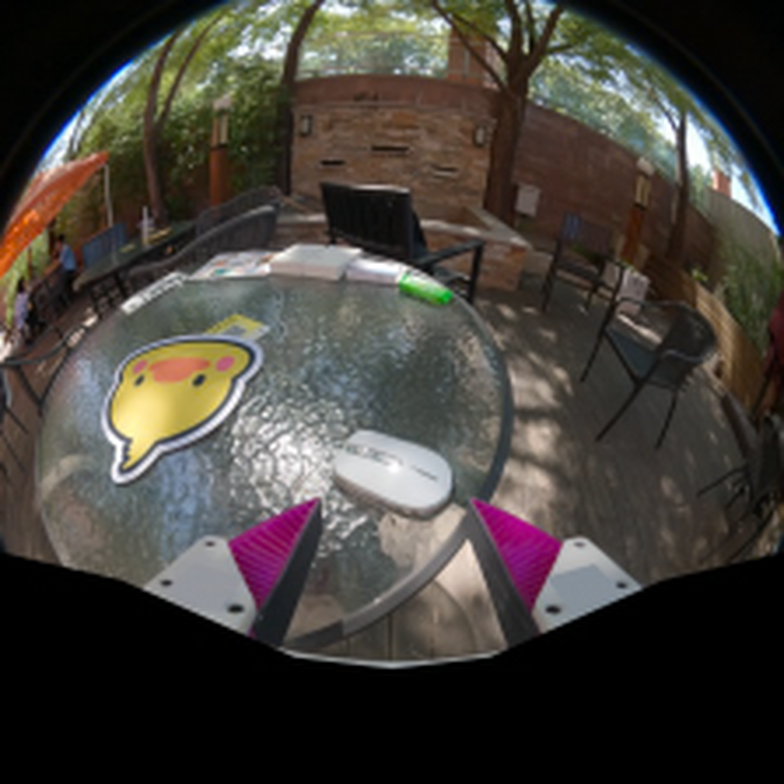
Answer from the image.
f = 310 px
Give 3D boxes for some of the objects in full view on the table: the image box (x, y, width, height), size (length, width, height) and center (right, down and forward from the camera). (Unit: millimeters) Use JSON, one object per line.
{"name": "white computer mouse", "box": [332, 430, 120, 88], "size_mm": [92, 55, 20], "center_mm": [1, 66, 240]}

